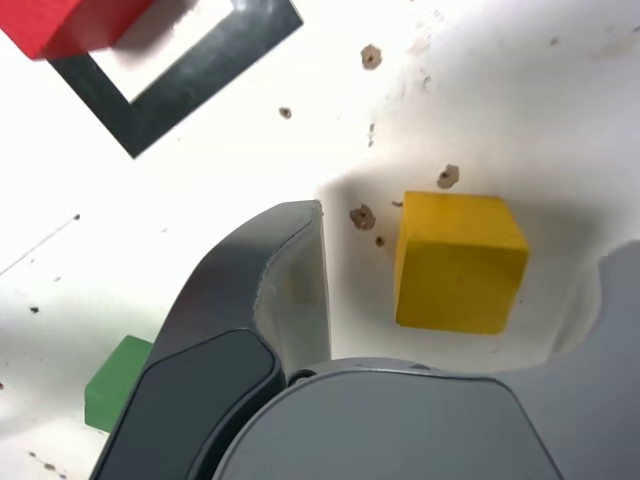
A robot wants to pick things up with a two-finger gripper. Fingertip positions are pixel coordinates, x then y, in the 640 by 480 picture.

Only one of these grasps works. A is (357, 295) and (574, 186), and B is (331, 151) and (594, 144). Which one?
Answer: A

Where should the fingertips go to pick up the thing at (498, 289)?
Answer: [[370, 236], [528, 251]]

